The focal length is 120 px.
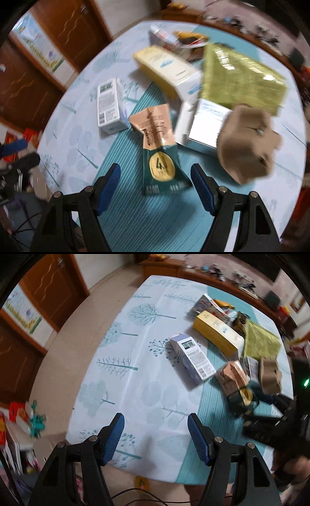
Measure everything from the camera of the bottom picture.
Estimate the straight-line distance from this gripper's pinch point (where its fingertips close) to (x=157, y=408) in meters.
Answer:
0.064

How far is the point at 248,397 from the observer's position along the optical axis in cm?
16.3

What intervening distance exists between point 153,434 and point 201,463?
10.5 cm

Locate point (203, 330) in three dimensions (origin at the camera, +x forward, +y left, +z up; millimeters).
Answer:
(224, -108, 120)

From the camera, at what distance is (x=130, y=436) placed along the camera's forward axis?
0.182 meters

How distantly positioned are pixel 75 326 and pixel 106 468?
4.912 feet

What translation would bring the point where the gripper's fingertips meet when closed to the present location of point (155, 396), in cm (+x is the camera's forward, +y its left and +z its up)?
(6.9, -0.3, 1.5)

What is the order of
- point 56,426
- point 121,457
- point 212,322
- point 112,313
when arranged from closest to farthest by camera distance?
1. point 121,457
2. point 212,322
3. point 56,426
4. point 112,313

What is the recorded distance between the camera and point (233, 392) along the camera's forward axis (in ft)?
0.602

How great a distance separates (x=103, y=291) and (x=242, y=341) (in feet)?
6.599

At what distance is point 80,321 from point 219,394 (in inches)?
61.66

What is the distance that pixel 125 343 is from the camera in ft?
0.760

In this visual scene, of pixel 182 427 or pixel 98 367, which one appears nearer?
pixel 182 427

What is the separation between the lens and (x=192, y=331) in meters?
0.240

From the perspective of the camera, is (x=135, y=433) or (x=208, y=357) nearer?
(x=135, y=433)

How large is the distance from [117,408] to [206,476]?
21.0cm

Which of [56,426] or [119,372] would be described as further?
[56,426]

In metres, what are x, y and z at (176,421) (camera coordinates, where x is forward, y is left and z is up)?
(0.188, -0.037, -0.060)

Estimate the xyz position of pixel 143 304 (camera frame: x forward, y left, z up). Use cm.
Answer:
(26.9, 3.0, 21.7)

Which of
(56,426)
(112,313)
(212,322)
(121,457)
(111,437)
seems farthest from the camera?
(112,313)

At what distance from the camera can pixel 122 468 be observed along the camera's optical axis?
0.165m

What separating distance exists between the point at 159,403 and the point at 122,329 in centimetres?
18.5

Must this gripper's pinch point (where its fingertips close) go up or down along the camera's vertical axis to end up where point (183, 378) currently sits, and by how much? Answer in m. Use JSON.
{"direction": "up", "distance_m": 0.047}

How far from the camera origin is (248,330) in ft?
0.596

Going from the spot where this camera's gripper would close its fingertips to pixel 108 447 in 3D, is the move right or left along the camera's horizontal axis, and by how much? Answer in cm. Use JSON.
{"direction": "left", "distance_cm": 3.3}

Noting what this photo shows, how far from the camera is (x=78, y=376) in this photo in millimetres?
885

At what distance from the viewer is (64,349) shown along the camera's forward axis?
979 millimetres
